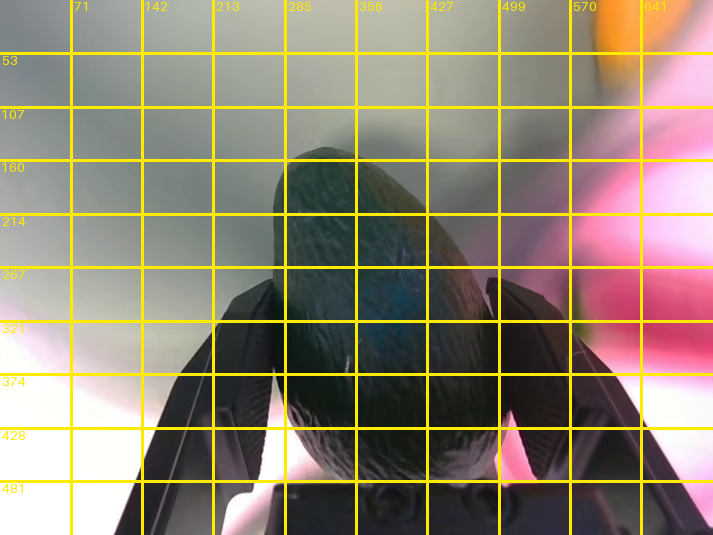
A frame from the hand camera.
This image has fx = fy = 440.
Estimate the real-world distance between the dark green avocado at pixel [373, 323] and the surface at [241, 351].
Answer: Around 2.8 centimeters
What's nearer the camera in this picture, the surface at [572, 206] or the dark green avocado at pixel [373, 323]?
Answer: The dark green avocado at pixel [373, 323]
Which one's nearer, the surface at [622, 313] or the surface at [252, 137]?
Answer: The surface at [252, 137]
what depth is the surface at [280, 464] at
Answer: Around 18.2 centimeters
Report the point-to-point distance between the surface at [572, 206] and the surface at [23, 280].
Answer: Around 20.7 centimeters
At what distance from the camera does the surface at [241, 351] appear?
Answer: Around 9.0 centimeters
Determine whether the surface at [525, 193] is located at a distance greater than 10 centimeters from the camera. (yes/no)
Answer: Yes
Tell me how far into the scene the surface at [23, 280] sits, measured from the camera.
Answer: Around 14.7 centimeters
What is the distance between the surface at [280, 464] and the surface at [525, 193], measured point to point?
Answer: Around 15.0 centimeters
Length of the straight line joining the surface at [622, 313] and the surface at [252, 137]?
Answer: Around 17.0 centimeters
